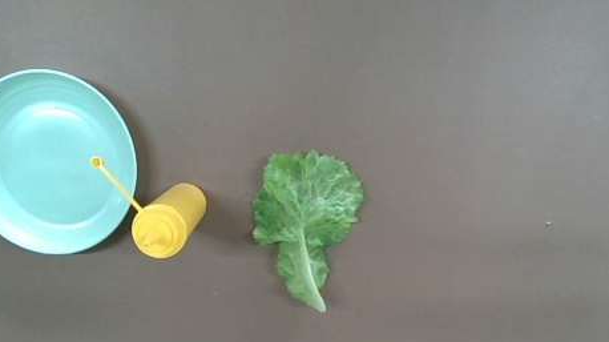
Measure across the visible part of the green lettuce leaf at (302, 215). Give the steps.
Real size ≈ 13.9 cm
Edges: (281, 275), (324, 155)
Size in pixels = √((324 − 281)² + (275 − 155)²) = 127 px
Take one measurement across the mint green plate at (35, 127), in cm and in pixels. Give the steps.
Real size ≈ 19.7 cm
Edges: (47, 71), (47, 253)
Size in pixels = 253 − 71 = 182 px
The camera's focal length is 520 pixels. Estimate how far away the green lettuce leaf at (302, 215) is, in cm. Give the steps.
Distance = focal length × real size / size in pixels = 520 × 13.9 / 127 = 56.9 cm
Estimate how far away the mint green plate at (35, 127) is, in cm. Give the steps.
Distance = focal length × real size / size in pixels = 520 × 19.7 / 182 = 56.3 cm
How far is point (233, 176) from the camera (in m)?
0.569
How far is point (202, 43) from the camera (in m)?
0.538
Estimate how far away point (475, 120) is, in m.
0.539
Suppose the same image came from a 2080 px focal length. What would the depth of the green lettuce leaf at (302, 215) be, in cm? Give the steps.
Distance = focal length × real size / size in pixels = 2080 × 13.9 / 127 = 227.7 cm
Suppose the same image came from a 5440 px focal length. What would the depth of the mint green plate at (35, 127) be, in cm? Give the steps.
Distance = focal length × real size / size in pixels = 5440 × 19.7 / 182 = 588.8 cm
